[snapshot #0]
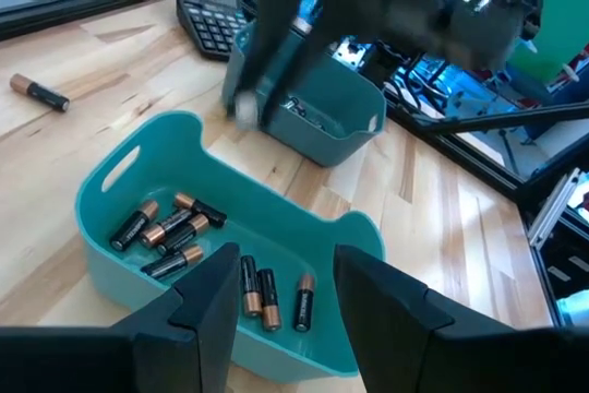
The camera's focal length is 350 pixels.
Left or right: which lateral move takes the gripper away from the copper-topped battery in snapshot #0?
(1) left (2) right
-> (2) right
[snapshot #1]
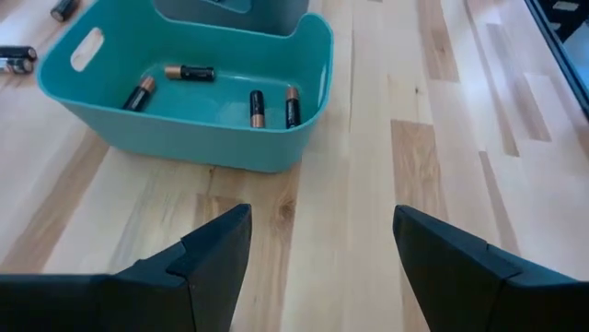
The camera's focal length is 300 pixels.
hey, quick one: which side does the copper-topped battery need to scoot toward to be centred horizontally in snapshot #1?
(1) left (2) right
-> (2) right
